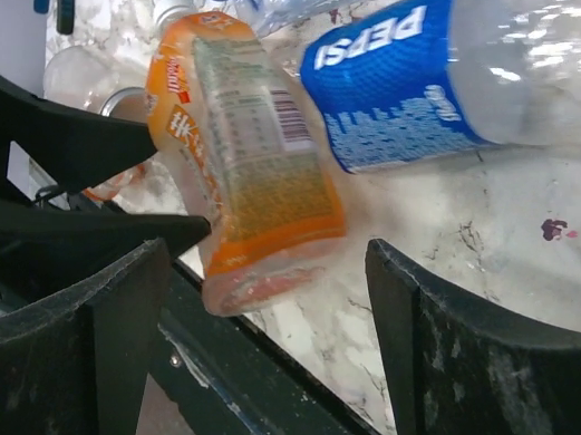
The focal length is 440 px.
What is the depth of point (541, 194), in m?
0.17
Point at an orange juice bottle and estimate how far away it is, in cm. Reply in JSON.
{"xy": [235, 144], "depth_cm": 18.7}
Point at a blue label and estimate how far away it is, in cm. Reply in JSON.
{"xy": [374, 74], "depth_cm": 16.2}
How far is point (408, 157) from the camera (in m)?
0.18
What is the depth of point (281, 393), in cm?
29.3
